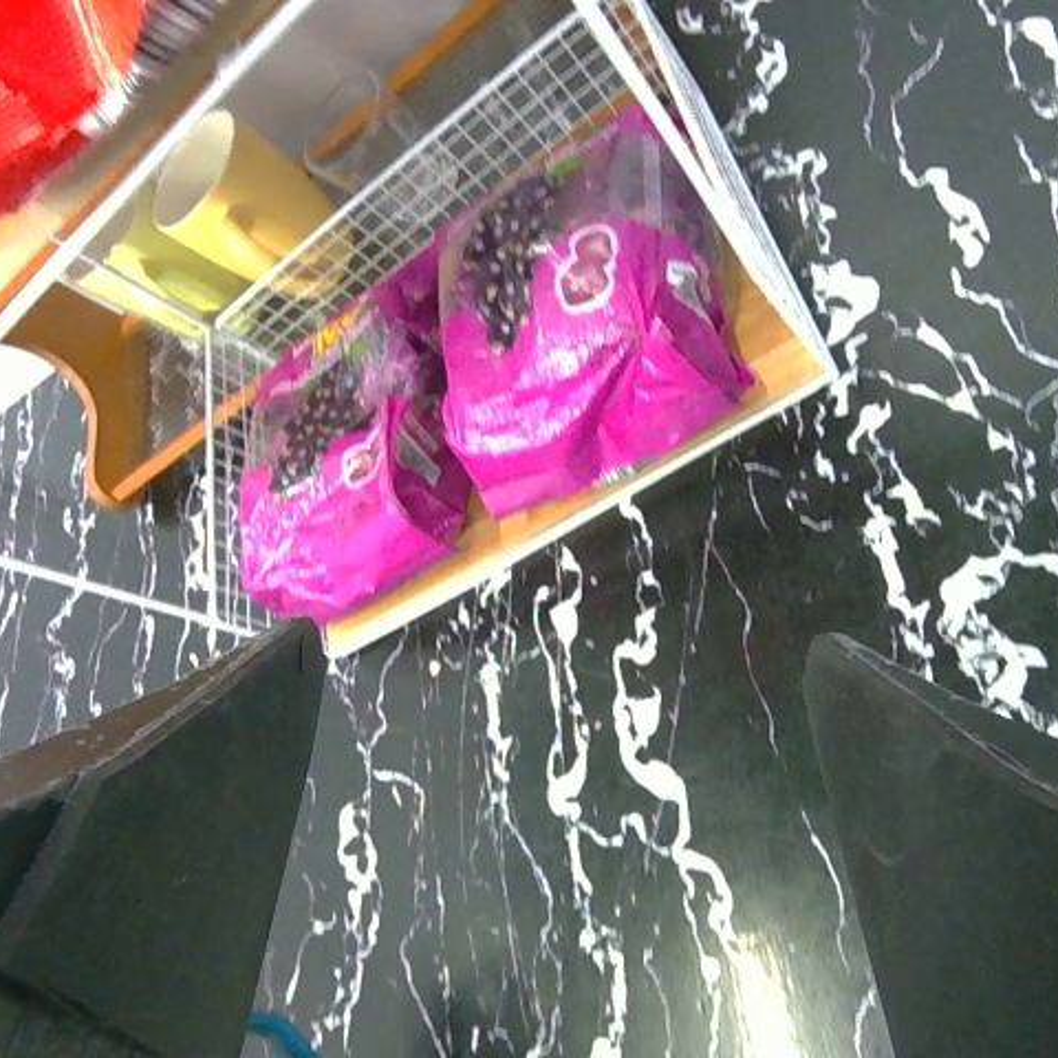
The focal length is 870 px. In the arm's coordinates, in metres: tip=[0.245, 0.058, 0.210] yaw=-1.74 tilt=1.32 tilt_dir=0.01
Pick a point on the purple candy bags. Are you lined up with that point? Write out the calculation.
Purple candy bags: at (600, 331)
Spot straight below the gripper: (886, 772)
Offset right in the image ≈ -0.062 m
Offset up in the image ≈ 0.164 m
Image right, in the arm's axes = (cos(yaw), sin(yaw)) = (cos(-1.74), sin(-1.74)) = (-0.168, -0.986)
Image up, in the arm's axes = (-sin(yaw), cos(yaw)) = (0.986, -0.168)
Move = offset right · image right + offset up · image up = -0.062 · (-0.168, -0.986) + 0.164 · (0.986, -0.168) = (0.172, 0.034) m
New position = tip + move = (0.245, 0.058) + (0.172, 0.034) = (0.417, 0.092) m
Length of the move = √(0.172² + 0.034²) = 0.175 m
Lined up (within 0.02 m)? 0.175 ≥ 0.02, so no
